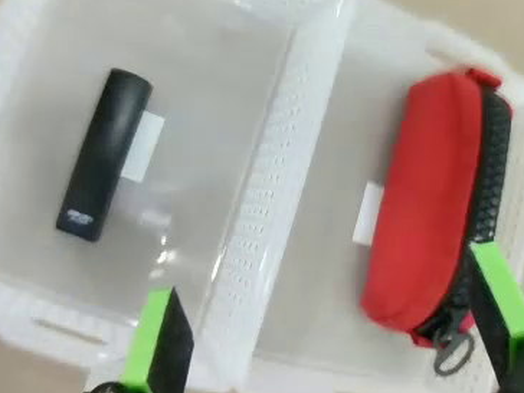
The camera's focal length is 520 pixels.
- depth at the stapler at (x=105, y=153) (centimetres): 32
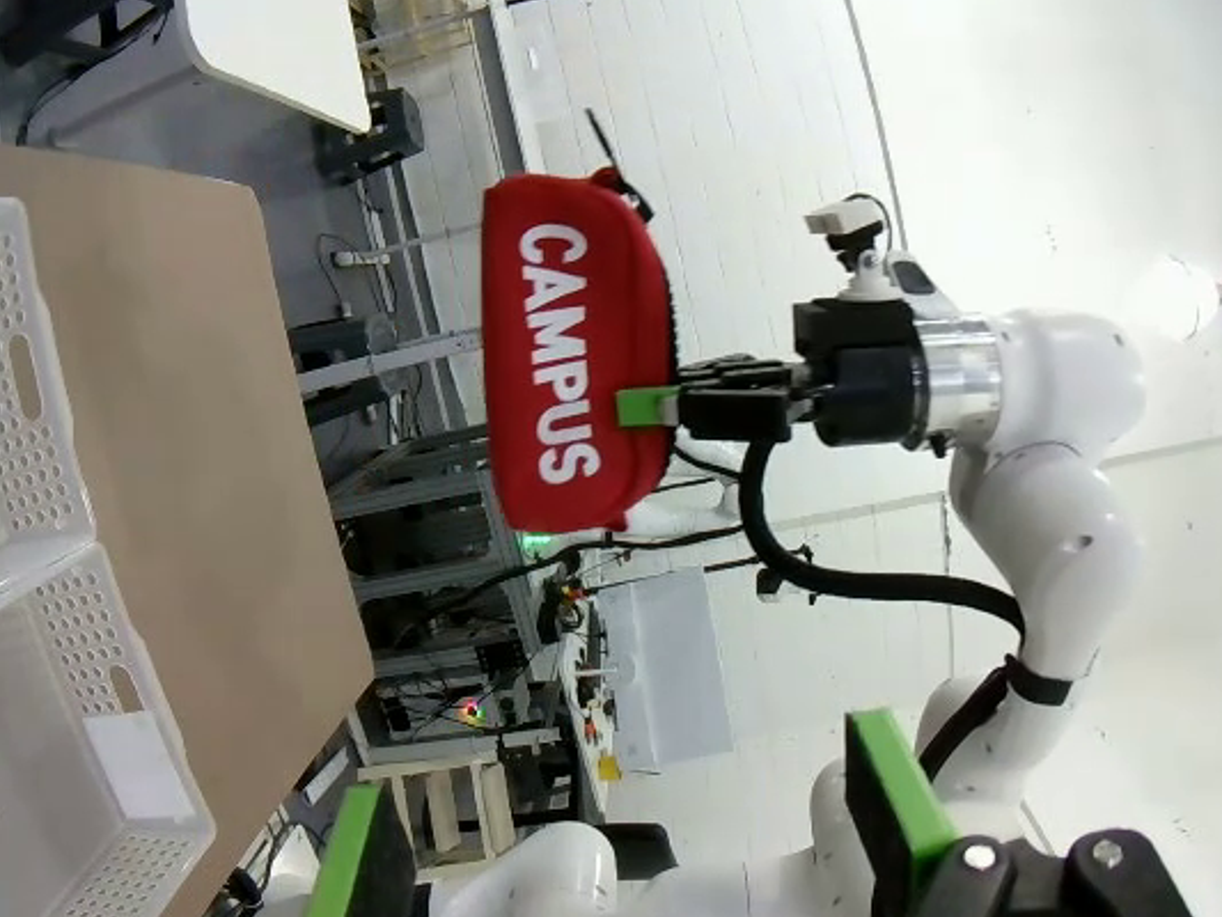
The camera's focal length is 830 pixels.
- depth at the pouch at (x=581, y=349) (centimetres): 46
